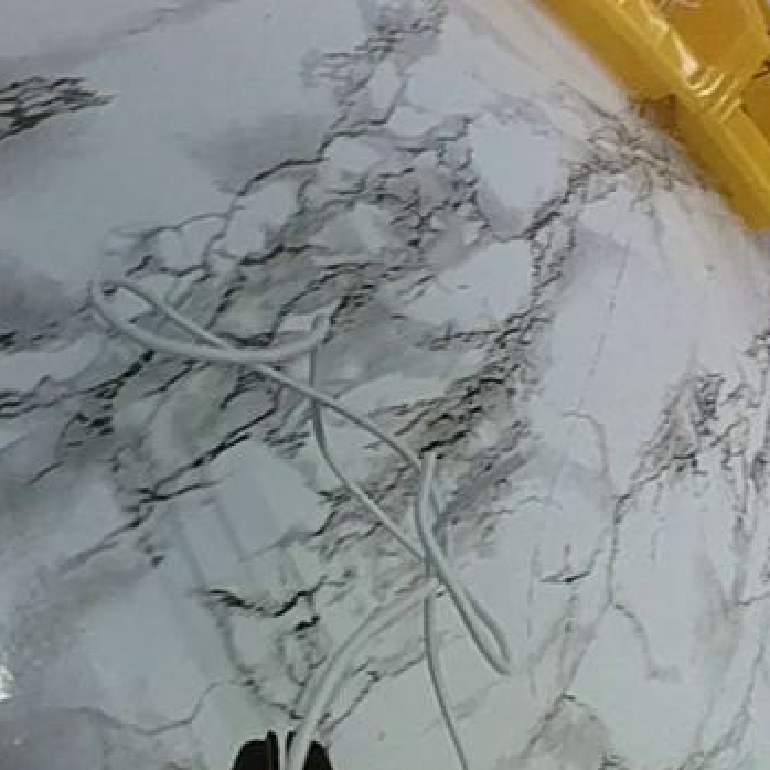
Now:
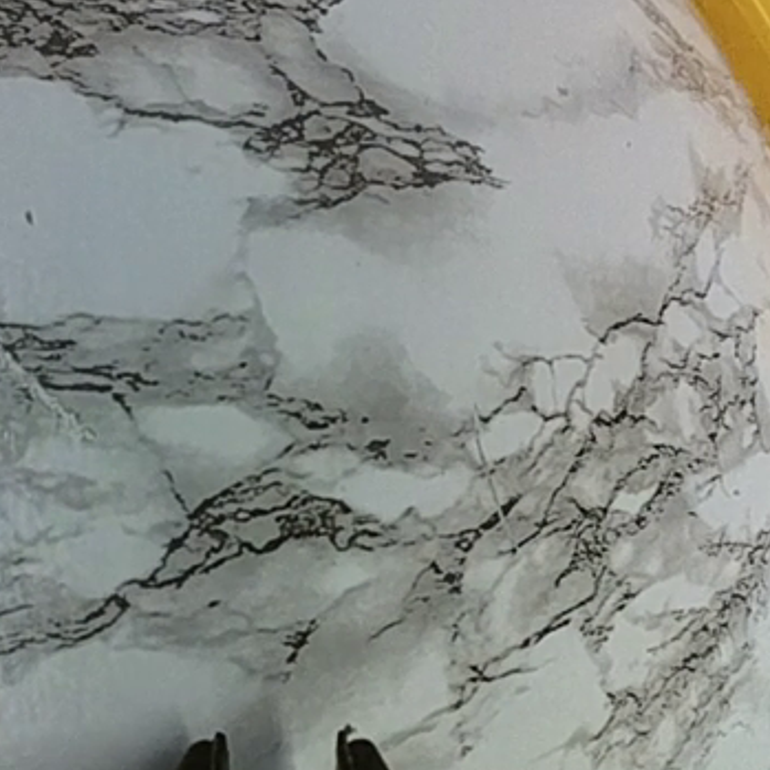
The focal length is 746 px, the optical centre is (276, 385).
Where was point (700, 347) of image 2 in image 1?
[383, 168]
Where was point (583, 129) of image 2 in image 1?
[206, 20]
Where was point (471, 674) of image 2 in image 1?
[142, 496]
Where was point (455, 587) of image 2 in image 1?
[106, 429]
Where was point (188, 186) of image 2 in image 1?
out of view
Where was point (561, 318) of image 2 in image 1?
[187, 188]
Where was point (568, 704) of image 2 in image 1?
[269, 508]
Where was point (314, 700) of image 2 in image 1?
out of view
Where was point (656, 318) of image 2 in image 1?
[314, 157]
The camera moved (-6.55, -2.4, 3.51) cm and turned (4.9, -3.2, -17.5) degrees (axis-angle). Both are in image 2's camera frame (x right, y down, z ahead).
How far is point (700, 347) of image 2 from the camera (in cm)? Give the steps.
Same point in image 1: (383, 168)
Lens distortion: too large to triangulate
Depth by eye ≈ 20.6 cm
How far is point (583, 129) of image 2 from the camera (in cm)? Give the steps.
Same point in image 1: (206, 20)
Lens distortion: too large to triangulate
Depth by eye ≈ 19.6 cm
